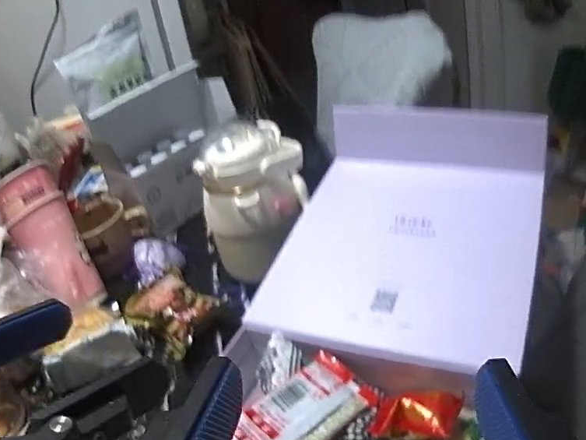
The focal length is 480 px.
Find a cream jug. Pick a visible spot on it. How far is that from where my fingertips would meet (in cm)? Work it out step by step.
Where the fingertips would meet: at (363, 371), depth ≈ 12.9 cm
Cream jug: at (248, 198), depth ≈ 44.9 cm
Ahead = object depth - fingertip depth = 44.9 - 12.9 = 32.0 cm
Right of the fingertips ≈ -10.7 cm
Down from the fingertips ≈ -7.5 cm
Straight-line distance = sqrt(ahead^2 + right^2 + down^2) = sqrt(32.0^2 + (-10.7)^2 + (-7.5)^2) = 34.6 cm
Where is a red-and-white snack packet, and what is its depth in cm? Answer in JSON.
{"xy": [291, 432], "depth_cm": 29.2}
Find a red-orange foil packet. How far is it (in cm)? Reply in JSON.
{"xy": [419, 413], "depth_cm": 30.5}
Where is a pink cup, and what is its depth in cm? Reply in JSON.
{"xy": [46, 222], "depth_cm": 44.7}
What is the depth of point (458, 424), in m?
0.323
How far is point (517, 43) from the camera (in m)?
1.832
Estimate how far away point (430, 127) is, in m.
0.468
